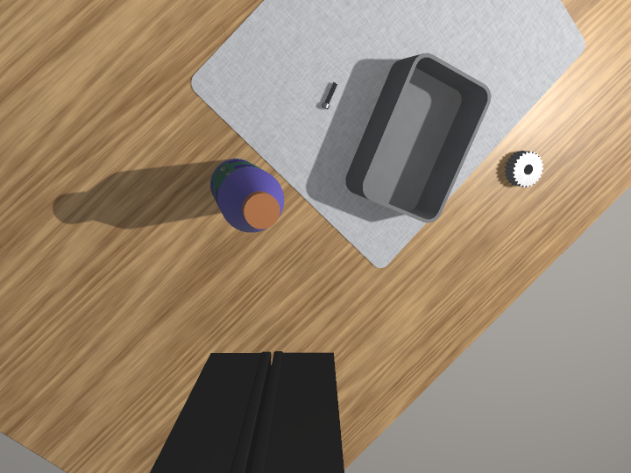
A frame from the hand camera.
the bin @ column 418, row 137 observed depth	59.6 cm
3D distance between the gear @ column 523, row 168 and the bolt @ column 329, row 96	28.3 cm
farthest of the gear @ column 523, row 168 and the bottle @ column 246, row 195	the gear
